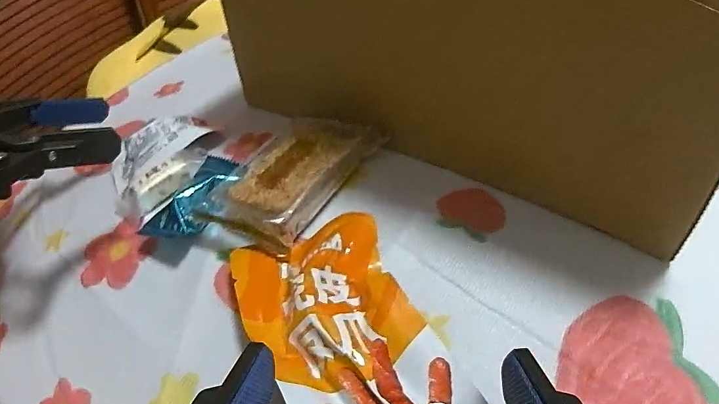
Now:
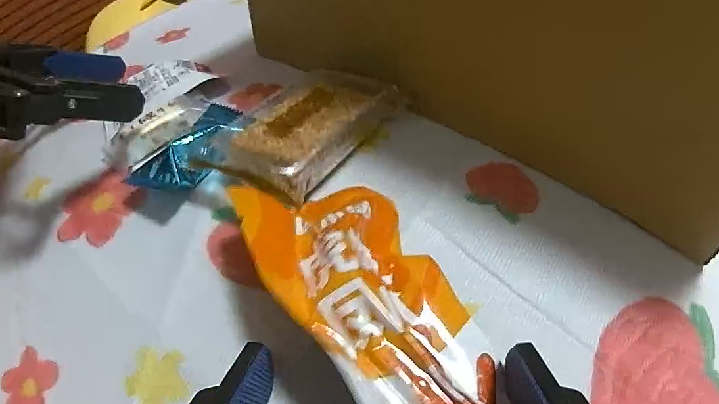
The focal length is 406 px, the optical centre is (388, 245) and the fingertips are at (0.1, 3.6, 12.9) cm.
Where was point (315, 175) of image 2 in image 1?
[303, 218]
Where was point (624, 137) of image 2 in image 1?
[576, 153]
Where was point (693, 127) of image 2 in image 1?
[637, 135]
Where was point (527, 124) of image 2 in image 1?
[488, 151]
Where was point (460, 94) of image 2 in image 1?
[427, 130]
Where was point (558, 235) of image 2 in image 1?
[524, 248]
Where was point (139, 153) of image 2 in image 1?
[148, 204]
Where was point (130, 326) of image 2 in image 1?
[150, 356]
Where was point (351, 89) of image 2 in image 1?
[331, 134]
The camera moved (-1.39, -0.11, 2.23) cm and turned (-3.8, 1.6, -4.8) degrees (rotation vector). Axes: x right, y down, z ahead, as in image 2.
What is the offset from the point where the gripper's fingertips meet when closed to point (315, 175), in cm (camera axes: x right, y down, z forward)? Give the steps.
Match in image 1: (303, 218)
Lens distortion: small
Without the rotation = (303, 218) rotated by (3.8, -1.6, 4.8) degrees = (294, 183)
Parallax in x = 294 - 315 = -21 px
Pixels from centre = 294 - 388 = -94 px
Depth = (focal length × move right - pixels from centre × move ahead) / parallax = (406 × (-1.39) - (-94) × 2.23) / (-21) = (-564.34 - (-209.62)) / (-21) = -354.72 / (-21) = 16.9 cm
Right of the camera = (x - centre x) × depth / focal length = (315 - 388) × 16.9 / 406 = -3.0 cm
Down from the camera = (y - centre y) × depth / focal length = (175 - 245) × 16.9 / 406 = -2.9 cm
From the fingertips = (right, down, depth) - fingertips = (-3.0, -2.9, 16.9) - (0.1, 3.6, 12.9) = (-3.1, -6.5, 4.0) cm
Would the fingertips close on that exact spot? no
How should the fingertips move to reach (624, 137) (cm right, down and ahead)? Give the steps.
Match in image 1: (576, 153)
Lens distortion: too large to triangulate
Depth by eye ≈ 14.0 cm
Right of the camera ≈ 9.6 cm
Down from the camera ≈ -4.4 cm
From the fingertips = (right, down, depth) - fingertips = (9.6, -4.4, 14.0) - (0.1, 3.6, 12.9) = (9.5, -8.0, 1.1) cm
Would the fingertips close on that exact spot? no
